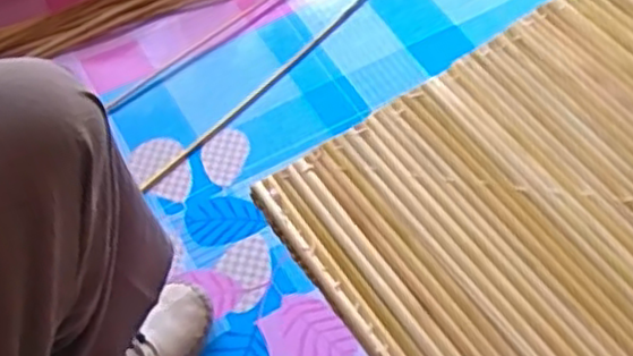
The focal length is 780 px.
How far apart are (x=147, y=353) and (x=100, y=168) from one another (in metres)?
0.312

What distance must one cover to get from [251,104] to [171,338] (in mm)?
307

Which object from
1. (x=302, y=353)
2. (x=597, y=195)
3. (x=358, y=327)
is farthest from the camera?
(x=302, y=353)

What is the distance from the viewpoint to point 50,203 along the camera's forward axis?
403 mm

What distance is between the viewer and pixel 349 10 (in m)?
0.985

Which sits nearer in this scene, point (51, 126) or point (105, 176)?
point (51, 126)

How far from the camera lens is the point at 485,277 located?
562 millimetres

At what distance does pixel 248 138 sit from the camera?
2.959 feet

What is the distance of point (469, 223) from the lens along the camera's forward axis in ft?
1.899

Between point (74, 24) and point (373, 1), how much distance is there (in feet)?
1.230

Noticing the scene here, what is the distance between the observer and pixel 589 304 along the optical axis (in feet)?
1.827

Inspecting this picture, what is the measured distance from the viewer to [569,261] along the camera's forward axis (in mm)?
569

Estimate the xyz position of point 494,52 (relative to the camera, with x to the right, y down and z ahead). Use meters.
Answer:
(0.137, -0.100, 0.641)

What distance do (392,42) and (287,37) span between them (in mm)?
128

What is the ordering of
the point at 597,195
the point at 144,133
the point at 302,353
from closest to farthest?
1. the point at 597,195
2. the point at 302,353
3. the point at 144,133

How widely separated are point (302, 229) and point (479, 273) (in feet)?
0.398

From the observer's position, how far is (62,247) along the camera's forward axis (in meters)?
0.418

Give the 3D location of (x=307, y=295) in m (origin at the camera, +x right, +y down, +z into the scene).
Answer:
(-0.012, 0.118, 0.812)

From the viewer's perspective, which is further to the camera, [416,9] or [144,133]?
[416,9]

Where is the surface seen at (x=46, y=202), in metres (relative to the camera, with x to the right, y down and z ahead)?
(-0.143, 0.014, 0.401)

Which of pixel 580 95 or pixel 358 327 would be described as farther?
pixel 580 95

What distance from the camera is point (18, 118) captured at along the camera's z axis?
397 millimetres

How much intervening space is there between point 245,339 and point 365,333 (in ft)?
0.910
